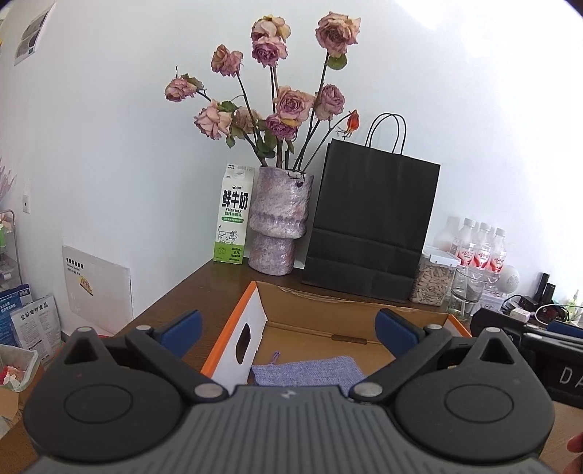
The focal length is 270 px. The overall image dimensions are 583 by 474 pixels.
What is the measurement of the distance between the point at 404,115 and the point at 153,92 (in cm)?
72.7

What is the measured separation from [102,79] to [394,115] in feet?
3.194

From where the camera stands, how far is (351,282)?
1.950 feet

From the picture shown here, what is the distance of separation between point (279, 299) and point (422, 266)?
0.364 metres

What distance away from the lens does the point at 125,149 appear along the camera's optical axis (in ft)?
2.356

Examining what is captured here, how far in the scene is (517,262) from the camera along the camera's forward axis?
0.625 metres

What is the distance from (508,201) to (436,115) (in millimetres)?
330

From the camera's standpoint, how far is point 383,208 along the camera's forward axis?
1.830 ft

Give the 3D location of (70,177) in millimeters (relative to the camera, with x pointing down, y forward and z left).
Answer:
(-258, 772, 841)

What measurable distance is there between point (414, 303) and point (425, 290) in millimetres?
40

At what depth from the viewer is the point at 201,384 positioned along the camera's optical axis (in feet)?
0.202

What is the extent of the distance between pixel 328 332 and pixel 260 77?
2.068 feet

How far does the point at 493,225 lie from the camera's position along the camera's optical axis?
61.6 cm

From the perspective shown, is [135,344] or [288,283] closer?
[135,344]

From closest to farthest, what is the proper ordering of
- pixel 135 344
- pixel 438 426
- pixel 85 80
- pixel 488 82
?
pixel 438 426 < pixel 135 344 < pixel 488 82 < pixel 85 80

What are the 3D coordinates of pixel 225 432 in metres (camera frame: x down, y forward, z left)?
(0.038, 0.044, 0.013)

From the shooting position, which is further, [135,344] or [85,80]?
[85,80]

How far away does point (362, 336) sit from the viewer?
405 millimetres

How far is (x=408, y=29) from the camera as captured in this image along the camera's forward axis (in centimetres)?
52.6

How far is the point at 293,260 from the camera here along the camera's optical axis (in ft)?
2.153

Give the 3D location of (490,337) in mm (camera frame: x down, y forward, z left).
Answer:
(35, 77, -75)

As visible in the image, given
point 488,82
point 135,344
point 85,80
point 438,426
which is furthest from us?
point 85,80

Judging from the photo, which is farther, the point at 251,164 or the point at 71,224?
the point at 71,224
